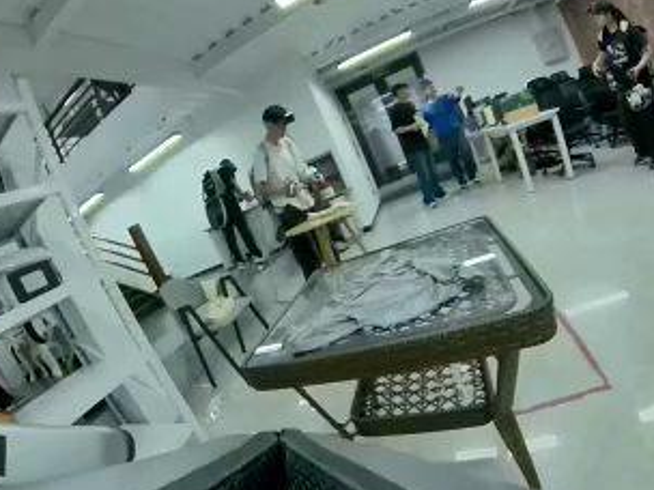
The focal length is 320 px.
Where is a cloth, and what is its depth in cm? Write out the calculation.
Position in the image: (390, 293)
Opposite edges: (289, 338), (455, 261)
Size in the image = sqrt((455 - 289)^2 + (338 - 261)^2) = 183 px
True size: about 38.7 cm
Distance from the camera = focal length * true size / size in the image = 320 * 38.7 / 183 = 67.7 cm
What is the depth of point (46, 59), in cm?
178.5
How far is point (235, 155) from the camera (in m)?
4.852
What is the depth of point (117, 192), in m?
5.649
